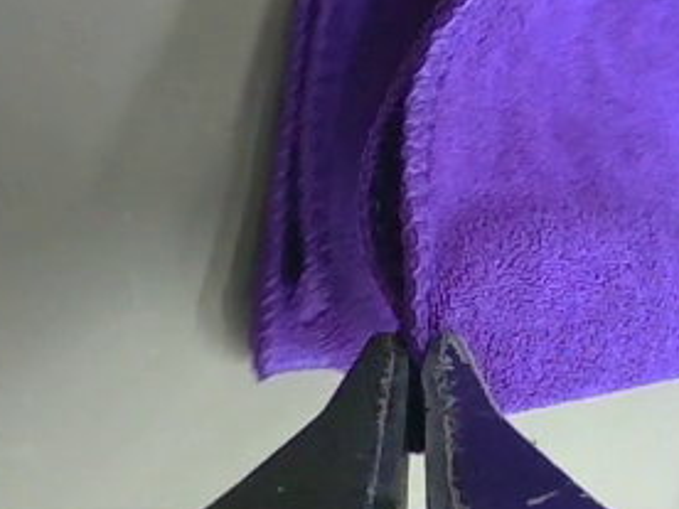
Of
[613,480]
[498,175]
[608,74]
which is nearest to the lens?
[498,175]

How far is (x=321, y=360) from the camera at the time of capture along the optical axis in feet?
0.595

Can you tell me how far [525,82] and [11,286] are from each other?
0.104 m

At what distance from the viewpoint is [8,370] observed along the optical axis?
14.8cm

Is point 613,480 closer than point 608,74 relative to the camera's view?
No

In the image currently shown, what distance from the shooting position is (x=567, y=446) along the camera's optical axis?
29.5 cm

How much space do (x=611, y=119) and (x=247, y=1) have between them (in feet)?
0.324

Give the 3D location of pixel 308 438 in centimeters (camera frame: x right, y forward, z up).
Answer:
(-0.3, 10.2, -1.9)

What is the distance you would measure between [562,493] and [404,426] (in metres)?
0.030

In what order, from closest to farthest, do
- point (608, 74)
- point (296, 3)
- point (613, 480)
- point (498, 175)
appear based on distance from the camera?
point (296, 3) < point (498, 175) < point (608, 74) < point (613, 480)

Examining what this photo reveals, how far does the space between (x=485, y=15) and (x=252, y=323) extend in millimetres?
69

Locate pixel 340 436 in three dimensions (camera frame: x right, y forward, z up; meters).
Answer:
(0.000, 0.102, -0.019)

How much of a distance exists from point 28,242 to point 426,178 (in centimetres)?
6.2

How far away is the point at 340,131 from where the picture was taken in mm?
169

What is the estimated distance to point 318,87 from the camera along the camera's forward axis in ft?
0.538

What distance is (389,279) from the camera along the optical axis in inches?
5.84

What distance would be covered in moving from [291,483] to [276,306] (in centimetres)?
8.4

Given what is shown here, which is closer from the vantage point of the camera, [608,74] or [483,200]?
[483,200]

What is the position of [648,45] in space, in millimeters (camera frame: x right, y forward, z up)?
(73, 222, 50)

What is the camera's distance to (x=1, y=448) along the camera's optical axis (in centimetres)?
15.2

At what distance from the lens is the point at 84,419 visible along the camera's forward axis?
161mm

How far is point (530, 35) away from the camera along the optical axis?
187 mm

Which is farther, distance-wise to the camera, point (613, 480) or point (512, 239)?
point (613, 480)
